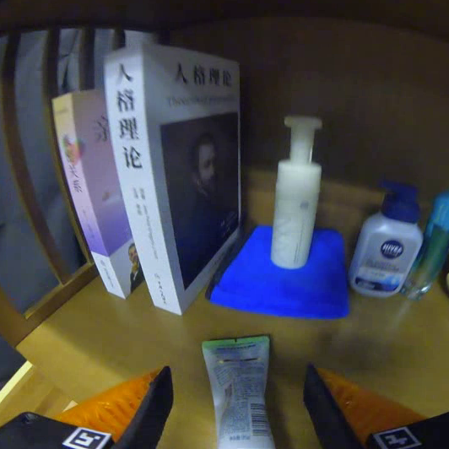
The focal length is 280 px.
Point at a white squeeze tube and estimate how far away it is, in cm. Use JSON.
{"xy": [240, 408], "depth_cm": 15.6}
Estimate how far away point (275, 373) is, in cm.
20.5
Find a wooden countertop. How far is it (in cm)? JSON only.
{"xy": [423, 354], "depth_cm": 20.4}
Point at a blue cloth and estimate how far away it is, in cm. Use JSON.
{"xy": [284, 286], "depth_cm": 26.1}
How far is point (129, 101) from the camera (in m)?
0.136
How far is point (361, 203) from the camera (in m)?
0.315
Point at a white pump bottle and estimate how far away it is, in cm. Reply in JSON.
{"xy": [296, 195], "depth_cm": 24.0}
